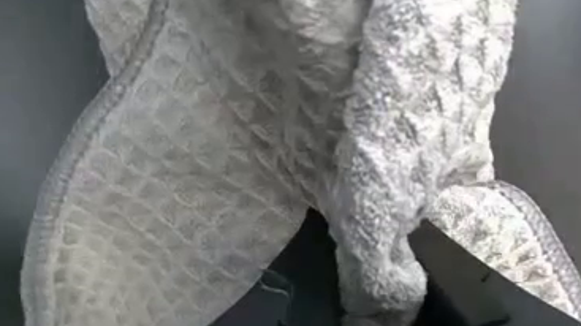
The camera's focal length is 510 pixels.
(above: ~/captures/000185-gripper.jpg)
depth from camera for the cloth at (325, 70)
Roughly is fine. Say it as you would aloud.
Ninety-one millimetres
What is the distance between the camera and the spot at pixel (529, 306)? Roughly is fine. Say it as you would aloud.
Sixty-four millimetres
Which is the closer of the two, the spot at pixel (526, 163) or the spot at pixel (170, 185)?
The spot at pixel (170, 185)
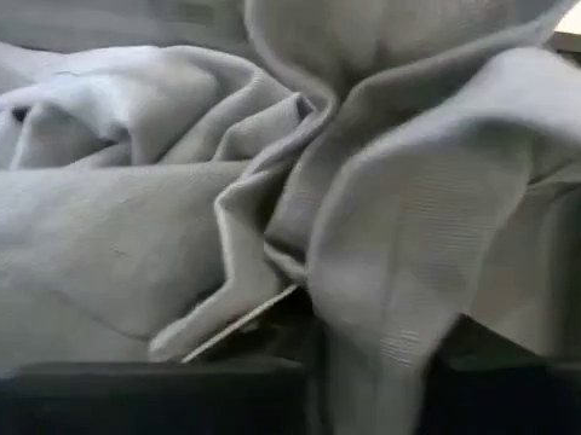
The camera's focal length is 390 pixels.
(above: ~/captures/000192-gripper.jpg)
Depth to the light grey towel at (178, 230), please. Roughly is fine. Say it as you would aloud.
One hundred three millimetres
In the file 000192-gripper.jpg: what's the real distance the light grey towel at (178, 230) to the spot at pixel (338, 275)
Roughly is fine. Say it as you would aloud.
Forty-seven millimetres
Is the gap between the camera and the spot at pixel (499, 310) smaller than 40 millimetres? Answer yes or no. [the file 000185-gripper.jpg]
No
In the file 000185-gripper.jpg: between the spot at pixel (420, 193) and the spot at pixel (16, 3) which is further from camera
The spot at pixel (16, 3)
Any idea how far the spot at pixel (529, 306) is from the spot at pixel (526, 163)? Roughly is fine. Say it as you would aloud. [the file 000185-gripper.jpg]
One hundred eighty-eight millimetres
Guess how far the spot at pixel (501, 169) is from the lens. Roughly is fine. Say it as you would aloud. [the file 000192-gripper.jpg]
Seventy-one millimetres
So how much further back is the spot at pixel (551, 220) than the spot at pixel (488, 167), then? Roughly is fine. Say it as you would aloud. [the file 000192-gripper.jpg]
Sixty-four millimetres
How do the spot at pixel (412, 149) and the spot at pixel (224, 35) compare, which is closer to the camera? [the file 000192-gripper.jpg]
The spot at pixel (412, 149)
